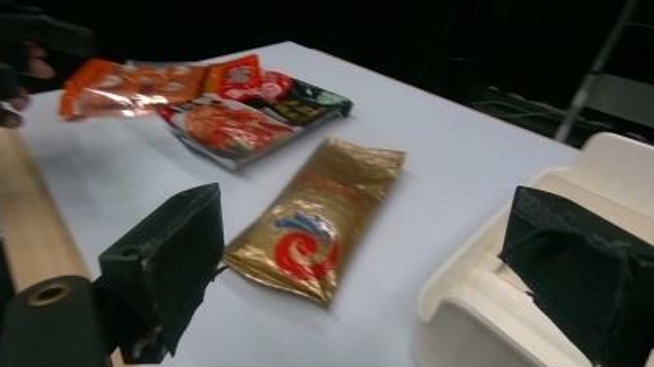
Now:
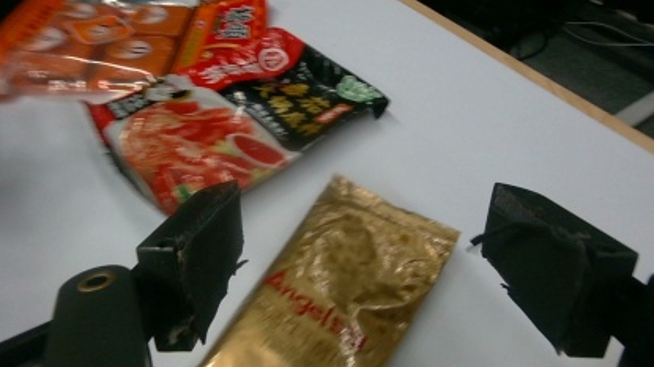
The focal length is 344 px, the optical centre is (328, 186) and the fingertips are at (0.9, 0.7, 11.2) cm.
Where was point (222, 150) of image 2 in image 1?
[252, 124]
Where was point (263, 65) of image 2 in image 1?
[265, 92]
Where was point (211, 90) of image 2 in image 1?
[235, 101]
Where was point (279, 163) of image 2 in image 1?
[289, 131]
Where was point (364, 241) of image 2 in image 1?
[350, 161]
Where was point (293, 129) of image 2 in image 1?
[294, 119]
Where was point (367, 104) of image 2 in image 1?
[340, 105]
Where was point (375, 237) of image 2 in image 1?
[356, 159]
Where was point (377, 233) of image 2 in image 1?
[357, 158]
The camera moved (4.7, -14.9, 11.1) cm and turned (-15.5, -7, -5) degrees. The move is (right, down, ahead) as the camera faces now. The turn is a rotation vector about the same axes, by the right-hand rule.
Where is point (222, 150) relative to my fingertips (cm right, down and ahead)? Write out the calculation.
In image 1: (252, 124)
Lens distortion: small
With the camera's turn undone = (252, 124) rotated by (15.5, 7, 5) degrees = (301, 17)
Disparity in y = 17 - 150 = -133 px
Pixels from centre = 17 - 186 = -169 px
Depth = (focal length · move down - pixels from centre · move ahead) / disparity = (344 · (-14.9) - (-169) · 11.1) / (-133) = (-5125.6 - (-1875.9)) / (-133) = -3249.7 / (-133) = 24.4 cm
Right of the camera = (x - centre x) · depth / focal length = (222 - 328) · 24.4 / 344 = -7.5 cm
Down from the camera = (y - centre y) · depth / focal length = (150 - 186) · 24.4 / 344 = -2.6 cm
Offset = (right, down, depth) - fingertips = (-7.5, -2.6, 24.4) - (0.9, 0.7, 11.2) = (-8.4, -3.3, 13.2) cm
Between the fingers? no
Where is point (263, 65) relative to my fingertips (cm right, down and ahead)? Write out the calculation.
In image 1: (265, 92)
Lens distortion: small
With the camera's turn undone = (265, 92) rotated by (15.5, 7, 5) degrees = (316, -21)
Disparity in y = -21 - 65 = -86 px
Pixels from centre = -21 - 186 = -207 px
Depth = (focal length · move down - pixels from centre · move ahead) / disparity = (344 · (-14.9) - (-207) · 11.1) / (-86) = (-5125.6 - (-2297.7)) / (-86) = -2827.9 / (-86) = 32.9 cm
Right of the camera = (x - centre x) · depth / focal length = (263 - 328) · 32.9 / 344 = -6.2 cm
Down from the camera = (y - centre y) · depth / focal length = (65 - 186) · 32.9 / 344 = -11.6 cm
Offset = (right, down, depth) - fingertips = (-6.2, -11.6, 32.9) - (0.9, 0.7, 11.2) = (-7.1, -12.3, 21.7) cm
Between the fingers? no
